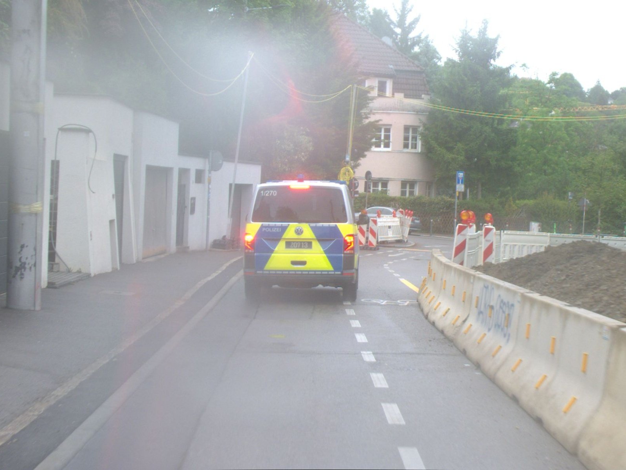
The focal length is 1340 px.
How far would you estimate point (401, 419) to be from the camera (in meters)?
9.52

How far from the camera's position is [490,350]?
1327cm

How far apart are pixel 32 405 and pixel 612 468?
4.31 metres

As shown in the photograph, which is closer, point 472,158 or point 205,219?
point 205,219

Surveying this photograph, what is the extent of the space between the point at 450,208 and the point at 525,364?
2494 inches

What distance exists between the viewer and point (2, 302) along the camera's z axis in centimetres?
1719

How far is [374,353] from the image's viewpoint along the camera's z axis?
1412 centimetres

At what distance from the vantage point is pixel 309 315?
18752 millimetres

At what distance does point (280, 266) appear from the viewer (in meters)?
20.8

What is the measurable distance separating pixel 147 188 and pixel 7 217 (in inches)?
496

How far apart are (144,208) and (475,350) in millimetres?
17249

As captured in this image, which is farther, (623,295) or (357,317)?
(357,317)

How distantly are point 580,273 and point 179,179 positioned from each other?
879 inches

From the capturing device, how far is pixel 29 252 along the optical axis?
16953mm

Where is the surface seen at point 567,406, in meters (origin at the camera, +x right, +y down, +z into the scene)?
(1.74, 1.17, 9.19)

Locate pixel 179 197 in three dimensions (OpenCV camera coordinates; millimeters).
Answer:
(-3538, -1000, 35588)

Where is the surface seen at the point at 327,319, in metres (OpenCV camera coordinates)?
(0.19, 1.11, 17.93)

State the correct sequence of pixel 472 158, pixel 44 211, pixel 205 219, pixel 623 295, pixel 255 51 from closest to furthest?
pixel 623 295
pixel 44 211
pixel 205 219
pixel 255 51
pixel 472 158

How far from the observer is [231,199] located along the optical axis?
135 feet

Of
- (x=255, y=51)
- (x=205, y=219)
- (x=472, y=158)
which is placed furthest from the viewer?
(x=472, y=158)

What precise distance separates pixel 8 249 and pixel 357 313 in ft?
16.2

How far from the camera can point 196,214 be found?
124ft

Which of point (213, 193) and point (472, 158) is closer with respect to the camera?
point (213, 193)
